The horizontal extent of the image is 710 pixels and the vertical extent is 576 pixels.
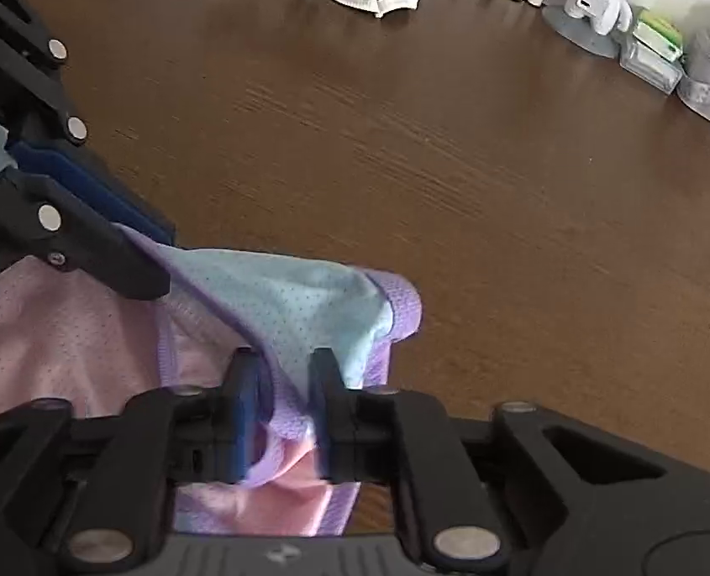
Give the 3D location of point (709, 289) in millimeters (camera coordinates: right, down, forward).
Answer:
(205, 6, 322)

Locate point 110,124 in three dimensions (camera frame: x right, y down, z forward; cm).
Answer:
(-10.9, -7.2, 26.0)

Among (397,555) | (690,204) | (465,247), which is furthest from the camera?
(690,204)

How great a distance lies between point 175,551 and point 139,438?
25 mm

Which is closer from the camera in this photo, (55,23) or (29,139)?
(29,139)

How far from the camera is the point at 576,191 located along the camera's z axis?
34.0cm

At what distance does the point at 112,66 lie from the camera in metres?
0.288

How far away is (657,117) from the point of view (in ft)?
1.506

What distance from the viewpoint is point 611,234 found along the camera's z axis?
0.324 metres

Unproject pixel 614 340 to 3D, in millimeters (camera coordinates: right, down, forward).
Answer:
(119, 26, 270)

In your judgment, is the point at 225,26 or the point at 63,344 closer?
the point at 63,344

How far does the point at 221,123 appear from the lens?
284 mm

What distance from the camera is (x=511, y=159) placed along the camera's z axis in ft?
1.110

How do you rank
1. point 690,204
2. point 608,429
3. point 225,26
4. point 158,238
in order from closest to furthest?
point 158,238 < point 608,429 < point 225,26 < point 690,204

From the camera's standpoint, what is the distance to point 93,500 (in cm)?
6.4

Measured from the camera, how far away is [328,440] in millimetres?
104

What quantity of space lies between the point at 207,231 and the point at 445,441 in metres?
0.173

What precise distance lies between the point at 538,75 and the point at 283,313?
34.5cm

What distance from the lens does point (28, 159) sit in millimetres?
150

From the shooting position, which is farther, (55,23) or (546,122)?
(546,122)

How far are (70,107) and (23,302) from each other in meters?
0.072

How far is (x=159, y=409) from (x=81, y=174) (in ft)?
0.317

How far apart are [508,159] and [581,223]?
0.182ft
